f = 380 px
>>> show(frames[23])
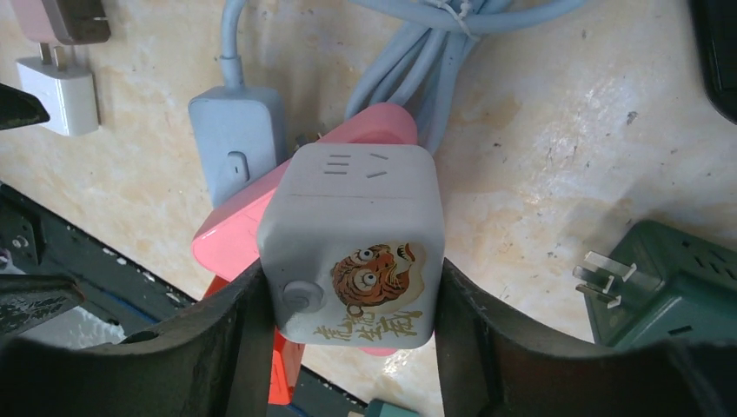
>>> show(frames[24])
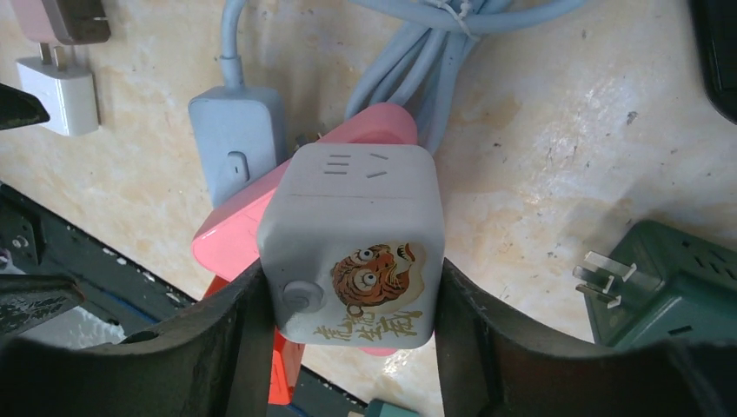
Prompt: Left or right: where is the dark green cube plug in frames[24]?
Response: right

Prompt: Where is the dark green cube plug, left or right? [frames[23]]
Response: right

